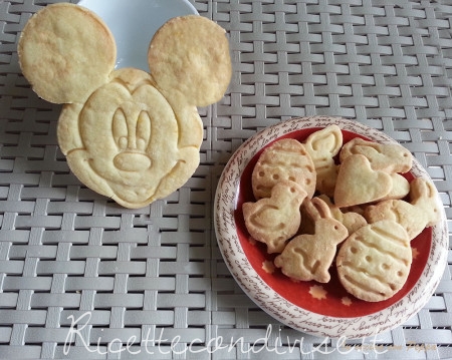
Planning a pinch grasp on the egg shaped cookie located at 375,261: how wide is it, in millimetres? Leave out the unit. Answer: 58
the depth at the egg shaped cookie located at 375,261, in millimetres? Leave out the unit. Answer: 554
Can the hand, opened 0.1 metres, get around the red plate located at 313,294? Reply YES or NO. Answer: NO
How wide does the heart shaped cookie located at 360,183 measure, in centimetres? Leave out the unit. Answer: 4.6
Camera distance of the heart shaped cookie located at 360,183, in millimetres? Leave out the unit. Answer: 576
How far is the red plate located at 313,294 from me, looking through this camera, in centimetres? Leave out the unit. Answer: 56.7
